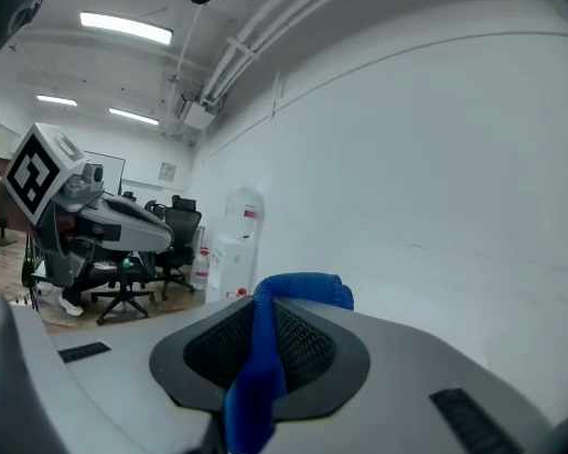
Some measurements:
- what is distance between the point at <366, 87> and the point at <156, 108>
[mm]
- 5047 millimetres
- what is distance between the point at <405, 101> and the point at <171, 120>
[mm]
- 5029 millimetres
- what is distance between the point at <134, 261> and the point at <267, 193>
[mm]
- 1401 millimetres
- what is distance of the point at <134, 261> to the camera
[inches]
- 46.9 inches
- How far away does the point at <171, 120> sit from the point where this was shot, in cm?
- 335.4 centimetres
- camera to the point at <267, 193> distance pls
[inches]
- 56.9 inches
